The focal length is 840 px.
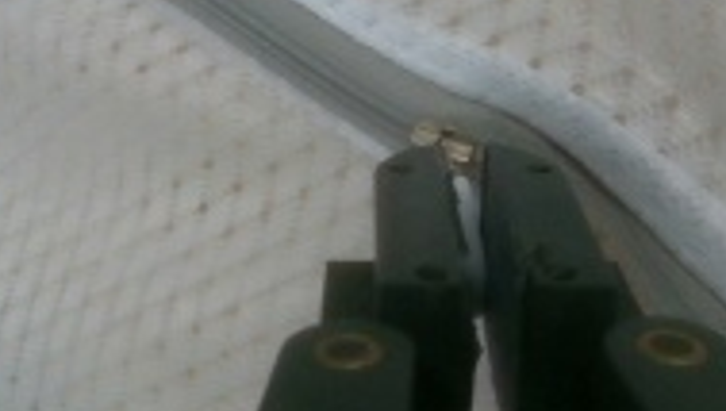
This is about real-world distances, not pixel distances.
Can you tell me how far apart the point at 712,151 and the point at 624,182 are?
1.4cm

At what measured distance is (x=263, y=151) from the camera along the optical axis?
0.517 ft

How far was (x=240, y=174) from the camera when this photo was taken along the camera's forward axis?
160mm

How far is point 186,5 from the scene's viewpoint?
0.542 ft

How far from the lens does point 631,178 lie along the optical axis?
4.99 inches

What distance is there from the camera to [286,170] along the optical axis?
0.16 meters

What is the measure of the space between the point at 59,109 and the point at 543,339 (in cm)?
12.6

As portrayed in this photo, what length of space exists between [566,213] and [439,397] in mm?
24

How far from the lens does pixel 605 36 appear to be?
133 mm

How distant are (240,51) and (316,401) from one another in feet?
0.35

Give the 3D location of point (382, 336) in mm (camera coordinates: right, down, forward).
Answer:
(2, 12, 75)

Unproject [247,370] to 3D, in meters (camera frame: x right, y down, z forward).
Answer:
(-0.021, 0.030, 0.154)

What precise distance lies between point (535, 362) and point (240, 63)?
0.327 feet

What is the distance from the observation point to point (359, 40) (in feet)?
0.49

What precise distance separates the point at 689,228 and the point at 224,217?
3.30 inches

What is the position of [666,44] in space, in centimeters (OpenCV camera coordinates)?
(4.7, -2.5, 12.6)

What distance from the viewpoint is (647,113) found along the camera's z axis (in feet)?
0.42

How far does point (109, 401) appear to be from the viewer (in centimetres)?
16.5
